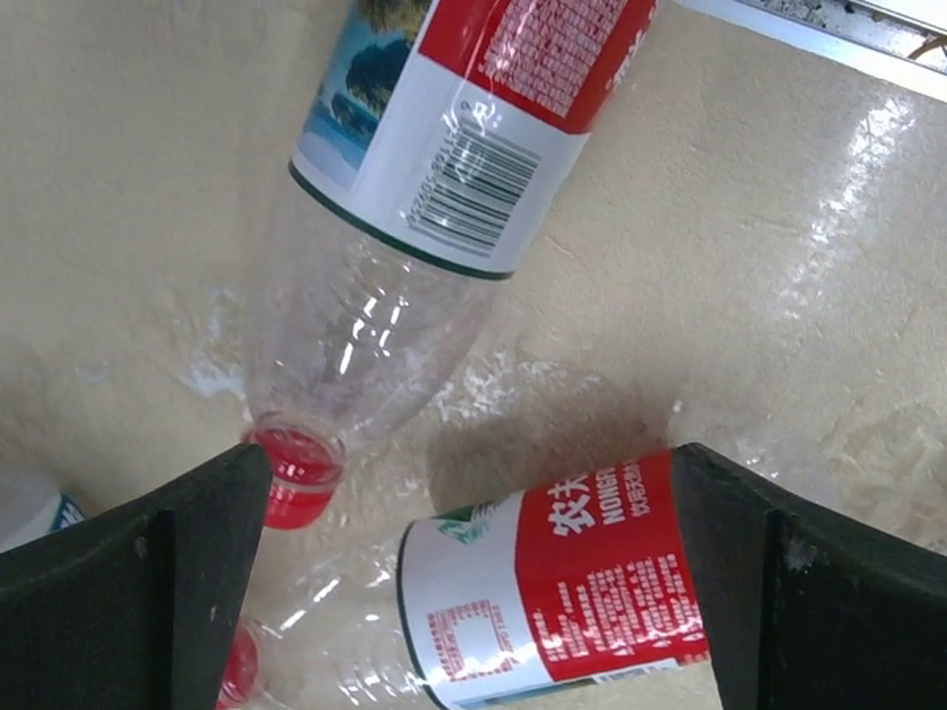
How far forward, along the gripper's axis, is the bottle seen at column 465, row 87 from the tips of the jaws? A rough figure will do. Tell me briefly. 50 mm.
